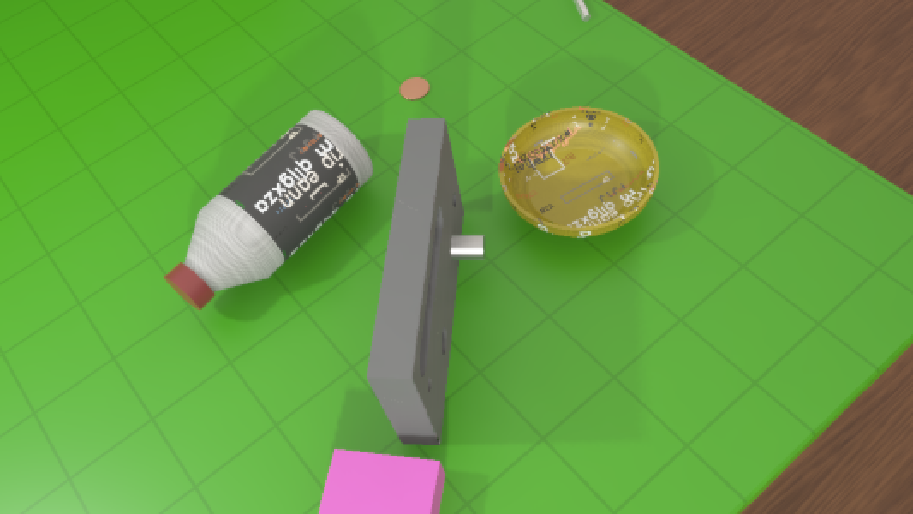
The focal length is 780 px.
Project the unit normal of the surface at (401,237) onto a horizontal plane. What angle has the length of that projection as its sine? about 0°
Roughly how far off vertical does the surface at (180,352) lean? about 90°
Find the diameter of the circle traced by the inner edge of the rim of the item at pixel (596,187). about 3.9 inches
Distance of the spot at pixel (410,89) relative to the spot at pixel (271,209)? about 6.8 inches
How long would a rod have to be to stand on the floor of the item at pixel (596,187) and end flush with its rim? about 0.9 inches
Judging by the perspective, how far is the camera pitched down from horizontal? about 55°
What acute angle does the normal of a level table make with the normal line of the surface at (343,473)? about 0°
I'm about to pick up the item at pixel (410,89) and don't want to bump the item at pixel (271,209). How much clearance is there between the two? about 3.0 inches
